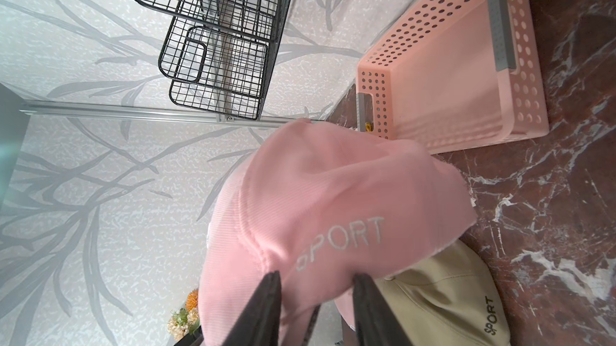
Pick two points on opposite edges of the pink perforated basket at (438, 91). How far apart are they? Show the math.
Real size ~ 28.9 cm
Opposite edges: (359, 63), (534, 35)
Size in pixels = sqrt((534 - 359)**2 + (63 - 35)**2) = 177 px
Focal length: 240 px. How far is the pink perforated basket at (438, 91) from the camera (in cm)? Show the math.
Distance = focal length * real size / size in pixels = 240 * 28.9 / 177 = 39.2 cm
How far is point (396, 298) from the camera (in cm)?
33.7
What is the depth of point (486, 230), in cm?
33.0
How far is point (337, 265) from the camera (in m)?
0.086
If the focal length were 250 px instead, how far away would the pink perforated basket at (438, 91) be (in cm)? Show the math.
Distance = focal length * real size / size in pixels = 250 * 28.9 / 177 = 40.8 cm
